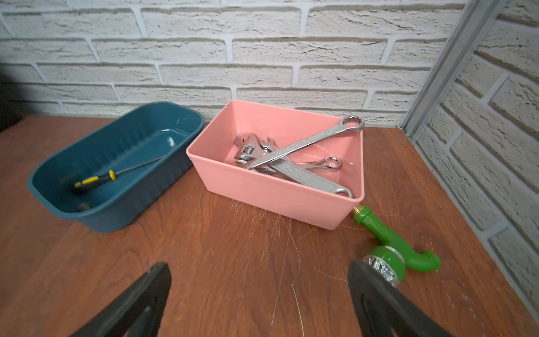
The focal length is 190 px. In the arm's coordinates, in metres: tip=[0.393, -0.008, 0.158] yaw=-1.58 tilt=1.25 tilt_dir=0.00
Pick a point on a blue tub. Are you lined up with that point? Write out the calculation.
Blue tub: at (116, 163)
Going straight down, the gripper lands at: (267, 323)
Gap right in the picture ≈ -0.297 m
Gap up in the picture ≈ 0.232 m
Picture right, in the arm's axes = (cos(yaw), sin(yaw)) = (cos(-1.58), sin(-1.58)) = (-0.009, -1.000)
Picture up, in the arm's axes = (-sin(yaw), cos(yaw)) = (1.000, -0.009)
Move = gap right × picture right + gap up × picture up = -0.297 × (-0.009, -1.000) + 0.232 × (1.000, -0.009) = (0.235, 0.295) m
Goal = tip + move = (0.393, -0.008) + (0.235, 0.295) = (0.628, 0.287) m
Distance to move = √(0.235² + 0.295²) = 0.377 m
Lined up (within 0.02 m)? 0.377 ≥ 0.02, so no
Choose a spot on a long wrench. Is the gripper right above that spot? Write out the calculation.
Long wrench: at (303, 145)
Going straight down, the gripper lands at: (267, 323)
Gap right in the picture ≈ 0.065 m
Gap up in the picture ≈ 0.233 m
Picture right, in the arm's axes = (cos(yaw), sin(yaw)) = (cos(-1.58), sin(-1.58)) = (-0.009, -1.000)
Picture up, in the arm's axes = (-sin(yaw), cos(yaw)) = (1.000, -0.009)
Move = gap right × picture right + gap up × picture up = 0.065 × (-0.009, -1.000) + 0.233 × (1.000, -0.009) = (0.232, -0.067) m
Goal = tip + move = (0.393, -0.008) + (0.232, -0.067) = (0.625, -0.075) m
Distance to move = √(0.232² + (-0.067)²) = 0.241 m
Lined up (within 0.02 m)? 0.241 ≥ 0.02, so no
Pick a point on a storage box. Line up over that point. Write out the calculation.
Storage box: at (277, 204)
Going straight down, the gripper lands at: (267, 323)
Gap right in the picture ≈ 0.014 m
Gap up in the picture ≈ 0.122 m
Picture right, in the arm's axes = (cos(yaw), sin(yaw)) = (cos(-1.58), sin(-1.58)) = (-0.009, -1.000)
Picture up, in the arm's axes = (-sin(yaw), cos(yaw)) = (1.000, -0.009)
Move = gap right × picture right + gap up × picture up = 0.014 × (-0.009, -1.000) + 0.122 × (1.000, -0.009) = (0.122, -0.015) m
Goal = tip + move = (0.393, -0.008) + (0.122, -0.015) = (0.515, -0.023) m
Distance to move = √(0.122² + (-0.015)²) = 0.123 m
Lined up before the move (within 0.02 m)? 0.123 ≥ 0.02, so no
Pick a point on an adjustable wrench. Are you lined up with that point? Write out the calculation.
Adjustable wrench: at (294, 172)
Going straight down, the gripper lands at: (267, 323)
Gap right in the picture ≈ 0.045 m
Gap up in the picture ≈ 0.185 m
Picture right, in the arm's axes = (cos(yaw), sin(yaw)) = (cos(-1.58), sin(-1.58)) = (-0.009, -1.000)
Picture up, in the arm's axes = (-sin(yaw), cos(yaw)) = (1.000, -0.009)
Move = gap right × picture right + gap up × picture up = 0.045 × (-0.009, -1.000) + 0.185 × (1.000, -0.009) = (0.185, -0.047) m
Goal = tip + move = (0.393, -0.008) + (0.185, -0.047) = (0.578, -0.055) m
Distance to move = √(0.185² + (-0.047)²) = 0.191 m
Lined up (within 0.02 m)? 0.191 ≥ 0.02, so no
